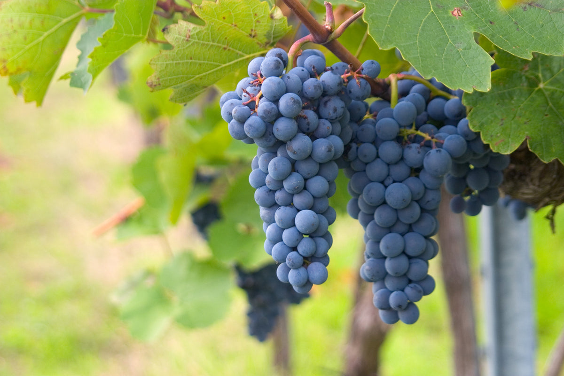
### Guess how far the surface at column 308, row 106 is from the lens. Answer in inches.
16.6 inches.

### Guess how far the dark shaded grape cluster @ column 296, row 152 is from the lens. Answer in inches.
16.2 inches.

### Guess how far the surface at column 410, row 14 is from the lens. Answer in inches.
17.0 inches.

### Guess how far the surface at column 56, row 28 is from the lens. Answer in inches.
21.3 inches.

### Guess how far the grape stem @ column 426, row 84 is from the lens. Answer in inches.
18.7 inches.

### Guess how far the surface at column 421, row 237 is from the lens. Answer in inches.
18.3 inches.

